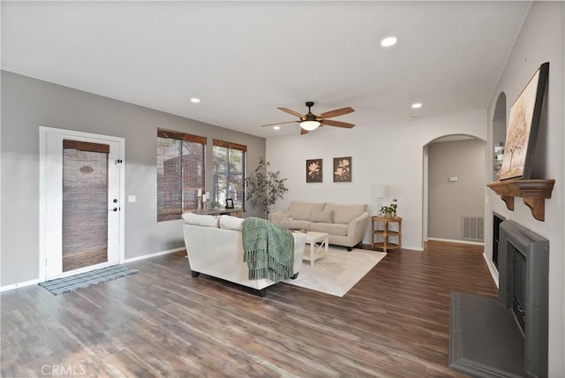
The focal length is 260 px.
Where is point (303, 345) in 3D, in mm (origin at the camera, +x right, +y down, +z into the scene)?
(176, 1328, 2201)

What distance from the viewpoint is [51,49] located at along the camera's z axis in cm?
287

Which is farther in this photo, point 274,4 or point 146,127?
point 146,127

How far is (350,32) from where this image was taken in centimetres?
252

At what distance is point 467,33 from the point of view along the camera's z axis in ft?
8.24

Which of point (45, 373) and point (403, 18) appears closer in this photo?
point (45, 373)

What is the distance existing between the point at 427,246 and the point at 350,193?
6.98 ft

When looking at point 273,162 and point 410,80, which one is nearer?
point 410,80

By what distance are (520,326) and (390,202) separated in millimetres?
3799

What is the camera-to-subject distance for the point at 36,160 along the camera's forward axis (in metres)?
3.61

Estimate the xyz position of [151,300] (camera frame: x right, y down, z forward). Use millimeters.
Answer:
(-1547, 1318, 3064)

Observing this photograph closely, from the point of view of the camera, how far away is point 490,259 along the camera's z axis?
4.30 meters

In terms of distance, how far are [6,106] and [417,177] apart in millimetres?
6940

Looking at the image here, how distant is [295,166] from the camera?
7.39 m

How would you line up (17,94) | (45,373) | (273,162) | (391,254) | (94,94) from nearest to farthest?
(45,373), (17,94), (94,94), (391,254), (273,162)

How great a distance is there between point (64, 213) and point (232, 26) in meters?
3.65

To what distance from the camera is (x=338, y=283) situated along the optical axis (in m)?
3.60

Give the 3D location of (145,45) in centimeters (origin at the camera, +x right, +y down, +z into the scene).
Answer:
(-146, -153, 277)

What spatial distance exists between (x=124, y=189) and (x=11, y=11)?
282 centimetres

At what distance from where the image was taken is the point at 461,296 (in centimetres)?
312

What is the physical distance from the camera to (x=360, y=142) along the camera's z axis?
6.36 metres

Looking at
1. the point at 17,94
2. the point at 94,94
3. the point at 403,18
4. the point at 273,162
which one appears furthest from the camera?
the point at 273,162

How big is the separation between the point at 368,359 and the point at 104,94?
16.8 ft
